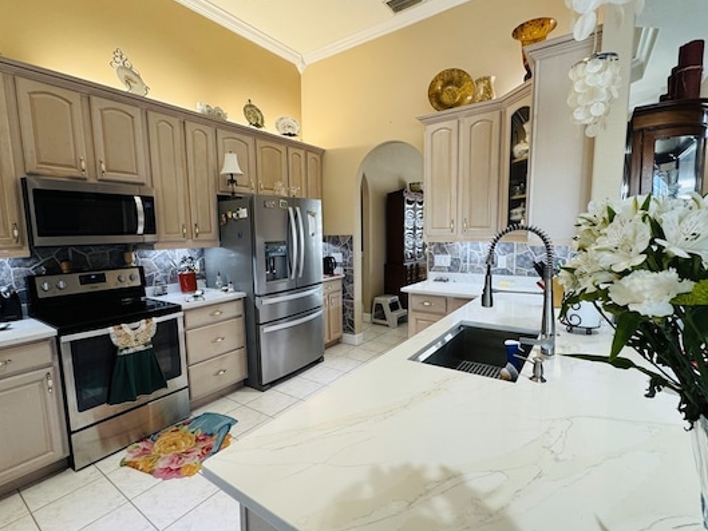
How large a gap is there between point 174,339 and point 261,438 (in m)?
1.95

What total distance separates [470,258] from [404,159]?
8.70ft

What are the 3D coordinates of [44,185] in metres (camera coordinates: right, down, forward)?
(-1.86, -0.48, 2.01)

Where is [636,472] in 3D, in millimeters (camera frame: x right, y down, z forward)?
(568, 421, 727)

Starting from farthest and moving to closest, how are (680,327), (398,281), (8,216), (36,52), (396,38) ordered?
1. (398,281)
2. (396,38)
3. (36,52)
4. (8,216)
5. (680,327)

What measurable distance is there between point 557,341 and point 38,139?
10.0ft

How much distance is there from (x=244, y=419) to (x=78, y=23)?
325 cm

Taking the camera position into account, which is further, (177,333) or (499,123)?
(499,123)

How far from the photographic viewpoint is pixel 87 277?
7.72ft

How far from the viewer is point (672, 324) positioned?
18.5 inches

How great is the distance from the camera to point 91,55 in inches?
104

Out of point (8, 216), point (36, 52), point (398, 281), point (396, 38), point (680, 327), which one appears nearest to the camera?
point (680, 327)

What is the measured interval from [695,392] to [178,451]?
2.57 meters

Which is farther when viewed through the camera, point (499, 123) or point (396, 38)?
point (396, 38)

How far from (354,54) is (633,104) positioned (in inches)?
118

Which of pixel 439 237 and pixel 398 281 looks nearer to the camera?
pixel 439 237

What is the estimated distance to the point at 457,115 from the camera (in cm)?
313

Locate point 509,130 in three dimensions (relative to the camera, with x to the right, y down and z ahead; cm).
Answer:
(122, -107, 287)

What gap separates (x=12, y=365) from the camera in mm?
1716

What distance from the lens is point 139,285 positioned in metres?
2.67

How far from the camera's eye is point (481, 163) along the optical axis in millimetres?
3057

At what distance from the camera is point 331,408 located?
0.99 metres

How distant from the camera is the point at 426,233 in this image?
3.37 meters
